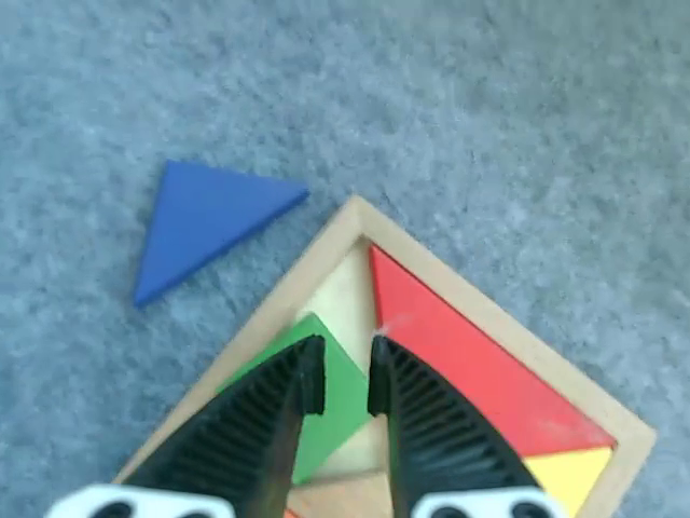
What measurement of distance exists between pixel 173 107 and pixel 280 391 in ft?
0.38

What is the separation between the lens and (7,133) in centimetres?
16.3

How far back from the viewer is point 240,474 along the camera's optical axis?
0.08 meters

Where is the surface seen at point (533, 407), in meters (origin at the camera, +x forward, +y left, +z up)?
(0.150, -0.054, -0.045)

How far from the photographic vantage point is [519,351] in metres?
0.15

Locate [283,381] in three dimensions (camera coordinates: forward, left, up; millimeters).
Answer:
(104, 16, -26)

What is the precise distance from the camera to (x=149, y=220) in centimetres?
16.1

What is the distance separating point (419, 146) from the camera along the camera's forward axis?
175 mm

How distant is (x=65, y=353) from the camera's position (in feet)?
0.49

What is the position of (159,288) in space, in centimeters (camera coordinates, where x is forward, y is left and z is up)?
(14.8, 6.0, -0.9)

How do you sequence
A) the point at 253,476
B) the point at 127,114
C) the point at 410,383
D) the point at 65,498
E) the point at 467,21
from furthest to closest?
1. the point at 467,21
2. the point at 127,114
3. the point at 65,498
4. the point at 410,383
5. the point at 253,476

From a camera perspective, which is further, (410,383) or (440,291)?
(440,291)

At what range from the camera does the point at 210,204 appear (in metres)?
0.15

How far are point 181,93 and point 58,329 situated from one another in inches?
3.46

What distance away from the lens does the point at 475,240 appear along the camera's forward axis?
17.0 centimetres

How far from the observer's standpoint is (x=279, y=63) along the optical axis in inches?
6.98

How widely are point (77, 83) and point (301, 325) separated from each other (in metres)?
0.12

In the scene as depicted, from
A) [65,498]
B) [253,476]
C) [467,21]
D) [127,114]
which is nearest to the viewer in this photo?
[253,476]

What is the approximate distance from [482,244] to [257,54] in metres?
0.11

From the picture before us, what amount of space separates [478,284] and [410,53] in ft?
0.29

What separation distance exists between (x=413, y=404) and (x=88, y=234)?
4.78 inches

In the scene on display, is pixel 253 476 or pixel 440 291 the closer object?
pixel 253 476
